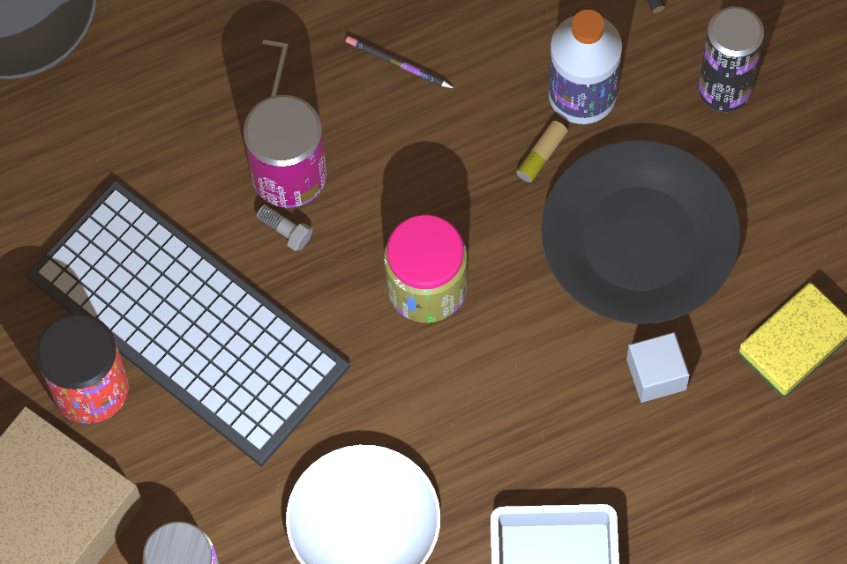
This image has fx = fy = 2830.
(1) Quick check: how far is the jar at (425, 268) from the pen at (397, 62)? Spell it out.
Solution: one foot
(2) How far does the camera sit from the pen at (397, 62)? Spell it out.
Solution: nine feet
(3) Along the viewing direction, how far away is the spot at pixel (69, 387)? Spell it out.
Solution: nine feet
